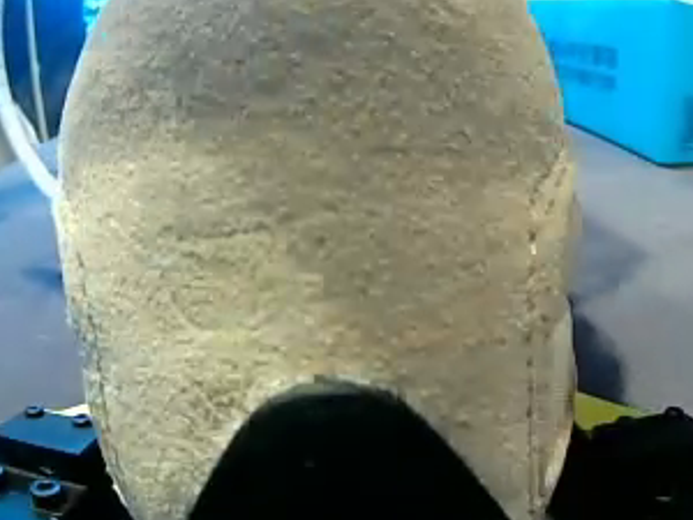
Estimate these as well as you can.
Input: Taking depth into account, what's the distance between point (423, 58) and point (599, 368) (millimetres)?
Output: 141
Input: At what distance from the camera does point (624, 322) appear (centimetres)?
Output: 16.9
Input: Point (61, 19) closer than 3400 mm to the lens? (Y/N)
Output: Y.
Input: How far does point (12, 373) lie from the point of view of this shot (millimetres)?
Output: 155
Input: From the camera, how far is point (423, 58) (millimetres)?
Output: 49
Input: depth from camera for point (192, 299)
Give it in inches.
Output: 2.0
